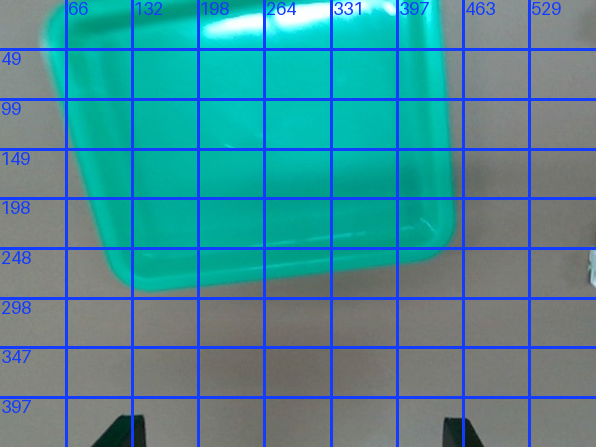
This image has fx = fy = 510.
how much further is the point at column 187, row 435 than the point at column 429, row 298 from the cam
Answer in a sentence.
How much farther the point at column 187, row 435 is than the point at column 429, row 298 from the camera: 84 mm.

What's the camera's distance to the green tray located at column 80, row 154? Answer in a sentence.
The camera sees the green tray located at column 80, row 154 at a depth of 467 mm.

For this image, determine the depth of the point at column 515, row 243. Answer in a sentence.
The distance between the camera and the point at column 515, row 243 comes out to 480 mm.

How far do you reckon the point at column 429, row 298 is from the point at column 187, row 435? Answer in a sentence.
As the crow flies, the point at column 429, row 298 to the point at column 187, row 435 is 327 mm.

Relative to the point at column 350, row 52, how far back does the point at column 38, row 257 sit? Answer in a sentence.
The additional distance from the camera to the point at column 38, row 257, beyond the point at column 350, row 52, is 95 mm.

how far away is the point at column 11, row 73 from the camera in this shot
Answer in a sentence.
The camera is separated from the point at column 11, row 73 by 482 mm.

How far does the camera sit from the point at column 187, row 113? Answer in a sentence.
The distance between the camera and the point at column 187, row 113 comes out to 475 mm.

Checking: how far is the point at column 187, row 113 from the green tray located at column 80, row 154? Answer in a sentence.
The direct distance between the point at column 187, row 113 and the green tray located at column 80, row 154 works out to 103 mm.

